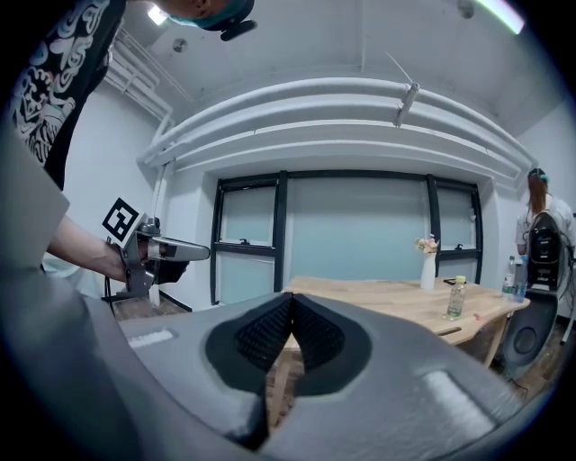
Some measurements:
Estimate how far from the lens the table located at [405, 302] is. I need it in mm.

515mm

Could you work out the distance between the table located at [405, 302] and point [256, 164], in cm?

165.9cm

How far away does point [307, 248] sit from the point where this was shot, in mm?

1454mm

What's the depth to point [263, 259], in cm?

154.6cm

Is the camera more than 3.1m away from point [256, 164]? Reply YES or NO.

NO

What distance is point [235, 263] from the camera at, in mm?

1641mm

